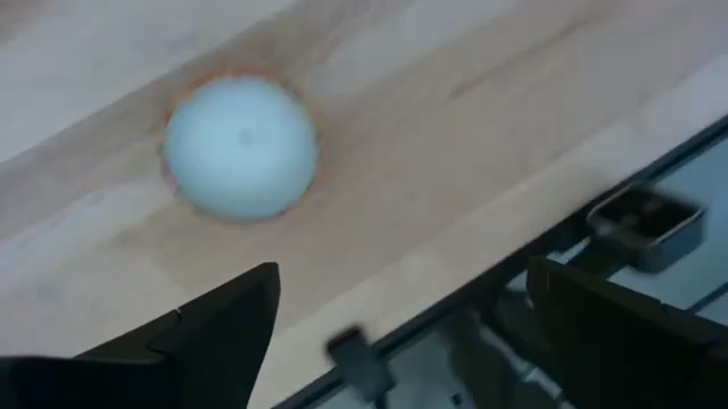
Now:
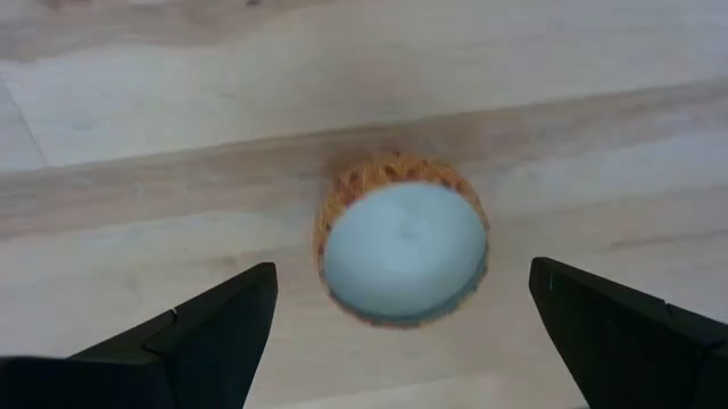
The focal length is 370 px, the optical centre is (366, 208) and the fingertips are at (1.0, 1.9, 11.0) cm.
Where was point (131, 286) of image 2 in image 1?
[55, 292]
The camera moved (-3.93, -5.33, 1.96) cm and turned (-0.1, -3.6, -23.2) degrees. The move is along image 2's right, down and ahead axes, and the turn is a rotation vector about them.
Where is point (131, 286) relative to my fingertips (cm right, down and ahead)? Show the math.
Same point in image 1: (55, 292)
Lens distortion: small
Without the rotation = (55, 292) rotated by (0.1, 3.6, 23.2) degrees = (85, 169)
Parallax in y = 169 - 286 = -117 px
Pixels from centre = 169 - 208 = -39 px
Depth = (focal length * move down - pixels from centre * move ahead) / parallax = (370 * (-5.33) - (-39) * 1.96) / (-117) = (-1972.1 - (-76.44)) / (-117) = -1895.66 / (-117) = 16.2 cm
Right of the camera ~ -10.5 cm
Down from the camera ~ 3.5 cm
Offset = (right, down, depth) - fingertips = (-10.5, 3.5, 16.2) - (1.0, 1.9, 11.0) = (-11.5, 1.6, 5.2) cm
If I closed now, would that point be between the fingertips? no
